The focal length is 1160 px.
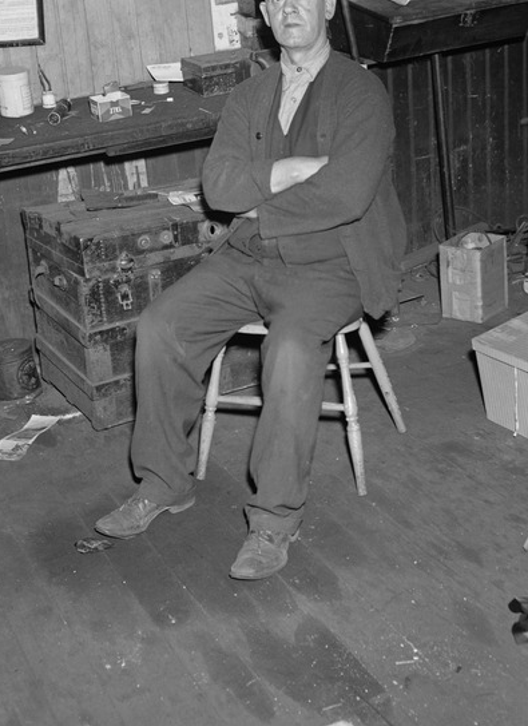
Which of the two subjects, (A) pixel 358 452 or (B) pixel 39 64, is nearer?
(A) pixel 358 452

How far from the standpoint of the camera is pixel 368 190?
3430mm

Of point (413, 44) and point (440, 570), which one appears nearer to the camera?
point (440, 570)

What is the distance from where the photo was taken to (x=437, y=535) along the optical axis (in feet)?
11.2

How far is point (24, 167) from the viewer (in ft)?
14.5

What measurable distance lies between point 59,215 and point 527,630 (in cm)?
227

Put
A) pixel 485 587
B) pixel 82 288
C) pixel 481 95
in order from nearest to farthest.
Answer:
pixel 485 587 → pixel 82 288 → pixel 481 95

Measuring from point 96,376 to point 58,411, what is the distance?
12.0 inches

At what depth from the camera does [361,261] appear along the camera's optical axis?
11.6ft

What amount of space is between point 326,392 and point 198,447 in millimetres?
645

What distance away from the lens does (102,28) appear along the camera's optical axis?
4.54 m

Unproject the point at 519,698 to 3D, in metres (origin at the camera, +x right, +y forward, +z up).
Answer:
(0.60, 2.77, -0.79)

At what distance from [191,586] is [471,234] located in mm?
2358

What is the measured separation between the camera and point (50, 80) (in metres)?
4.51

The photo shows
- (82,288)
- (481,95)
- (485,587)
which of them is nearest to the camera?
(485,587)

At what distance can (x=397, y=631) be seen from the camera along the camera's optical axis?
3026 mm

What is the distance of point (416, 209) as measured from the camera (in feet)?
18.3

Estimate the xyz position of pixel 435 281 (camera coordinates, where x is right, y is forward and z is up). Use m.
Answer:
(0.79, 5.37, 0.38)

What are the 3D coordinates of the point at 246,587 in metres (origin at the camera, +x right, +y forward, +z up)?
(-0.05, 3.25, -0.62)

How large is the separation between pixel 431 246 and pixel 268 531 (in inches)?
103

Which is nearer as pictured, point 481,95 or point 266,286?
point 266,286

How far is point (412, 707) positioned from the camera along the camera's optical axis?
2772mm

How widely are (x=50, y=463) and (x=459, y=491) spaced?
1375 millimetres
